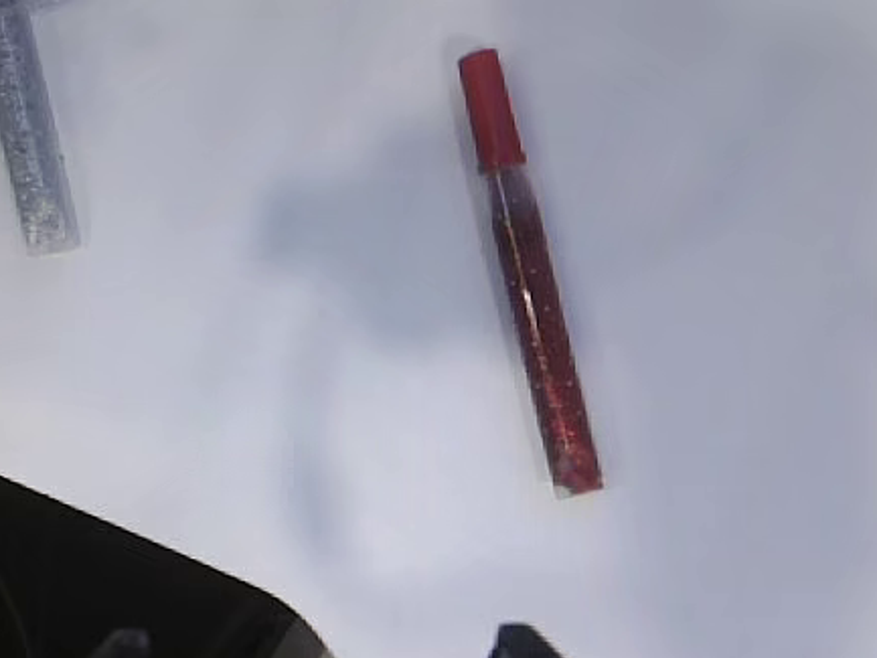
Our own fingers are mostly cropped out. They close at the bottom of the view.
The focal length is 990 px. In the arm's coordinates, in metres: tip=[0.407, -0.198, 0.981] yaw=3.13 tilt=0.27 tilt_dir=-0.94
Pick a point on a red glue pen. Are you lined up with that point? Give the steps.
Red glue pen: pixel (531, 284)
Where the gripper would land: (399, 400)
Gap right in the picture ≈ 0.038 m
Gap up in the picture ≈ 0.036 m
Picture right, in the arm's axes = (cos(yaw), sin(yaw)) = (cos(3.13), sin(3.13)) = (-1.000, 0.012)
Picture up, in the arm's axes = (-sin(yaw), cos(yaw)) = (-0.012, -1.000)
Move = gap right * picture right + gap up * picture up = 0.038 * (-1.000, 0.012) + 0.036 * (-0.012, -1.000) = (-0.038, -0.036) m
Goal = tip + move = (0.407, -0.198) + (-0.038, -0.036) = (0.369, -0.234) m
Distance to move = sqrt((-0.038)^2 + (-0.036)^2) = 0.052 m
Lined up (within 0.02 m)? 0.052 >= 0.02, so no
